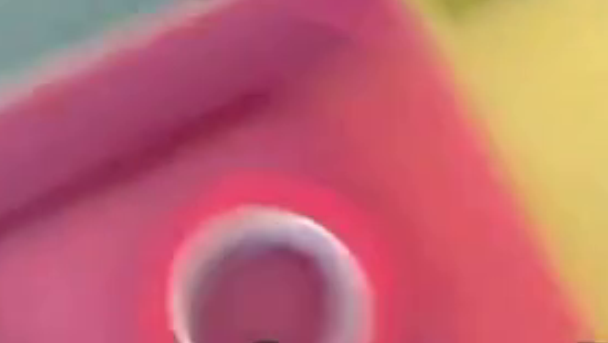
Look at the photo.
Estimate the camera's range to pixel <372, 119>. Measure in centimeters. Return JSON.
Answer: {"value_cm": 17.7}
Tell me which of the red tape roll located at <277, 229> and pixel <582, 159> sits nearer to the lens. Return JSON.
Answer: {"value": "red tape roll located at <277, 229>"}
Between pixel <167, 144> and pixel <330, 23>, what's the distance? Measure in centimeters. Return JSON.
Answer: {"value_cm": 5.1}
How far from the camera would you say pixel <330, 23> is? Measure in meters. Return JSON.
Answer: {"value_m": 0.147}
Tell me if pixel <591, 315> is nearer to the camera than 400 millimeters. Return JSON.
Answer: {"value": true}
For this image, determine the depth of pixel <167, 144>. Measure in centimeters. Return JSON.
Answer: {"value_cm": 17.2}
